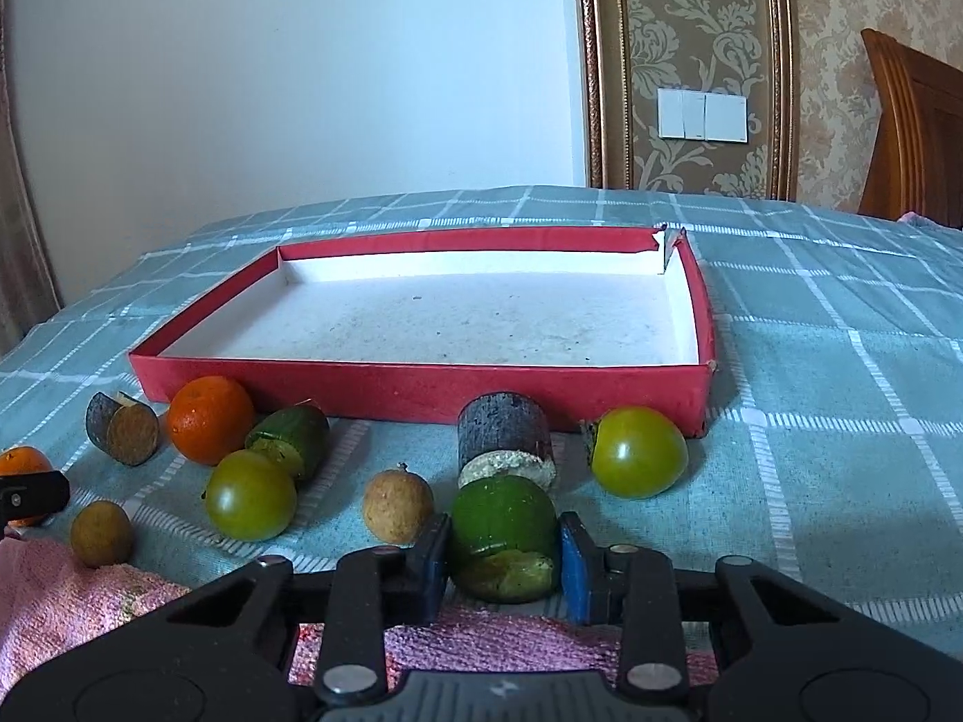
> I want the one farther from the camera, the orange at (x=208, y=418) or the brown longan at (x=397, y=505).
The orange
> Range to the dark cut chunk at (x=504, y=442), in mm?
166 millimetres
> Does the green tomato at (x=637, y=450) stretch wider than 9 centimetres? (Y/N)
N
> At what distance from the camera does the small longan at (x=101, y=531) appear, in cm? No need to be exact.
15 centimetres
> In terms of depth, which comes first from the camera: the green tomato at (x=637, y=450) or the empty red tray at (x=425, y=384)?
The green tomato
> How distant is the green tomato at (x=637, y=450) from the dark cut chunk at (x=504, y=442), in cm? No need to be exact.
4 centimetres
